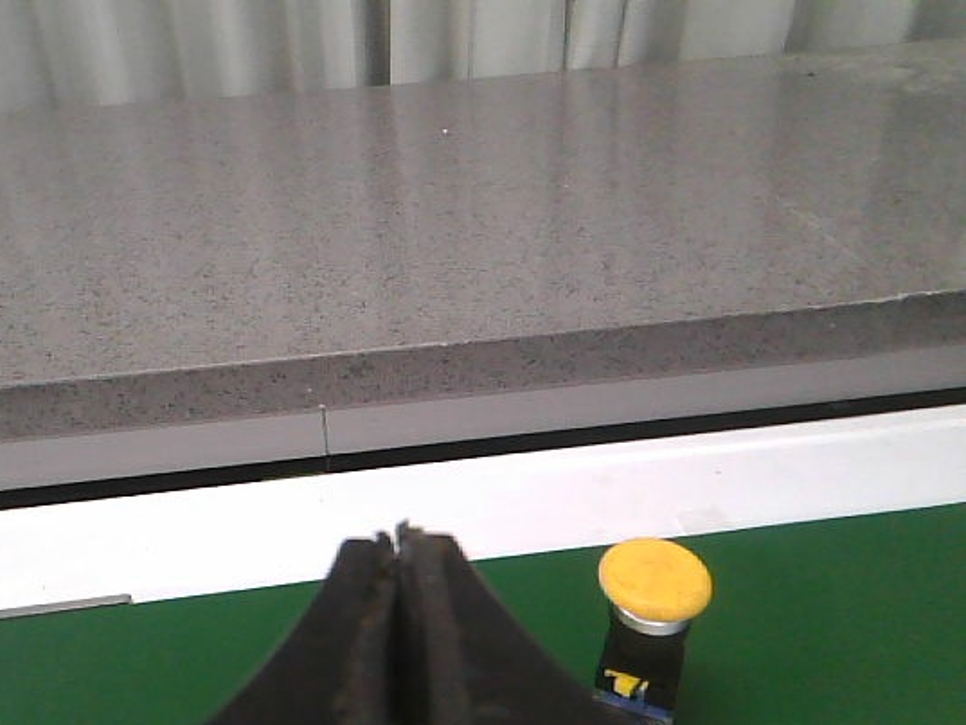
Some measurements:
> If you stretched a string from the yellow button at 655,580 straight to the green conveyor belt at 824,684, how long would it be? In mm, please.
109 mm
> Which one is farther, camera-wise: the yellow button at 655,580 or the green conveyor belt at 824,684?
The green conveyor belt
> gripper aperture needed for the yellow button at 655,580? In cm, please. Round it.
4 cm
